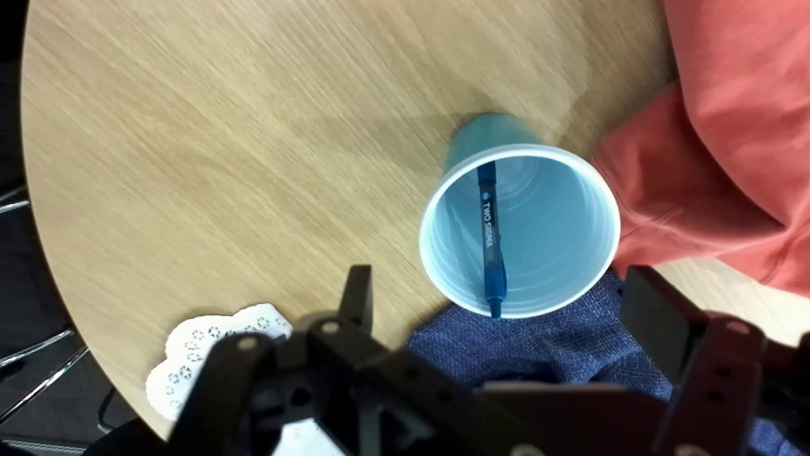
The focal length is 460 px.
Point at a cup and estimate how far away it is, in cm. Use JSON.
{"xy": [558, 209], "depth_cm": 26.4}
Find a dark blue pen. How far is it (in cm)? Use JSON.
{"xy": [493, 257], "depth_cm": 24.9}
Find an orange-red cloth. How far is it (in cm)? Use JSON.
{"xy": [701, 163], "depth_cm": 27.9}
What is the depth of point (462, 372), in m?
0.423
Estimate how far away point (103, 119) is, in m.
0.333
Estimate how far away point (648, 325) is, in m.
0.143
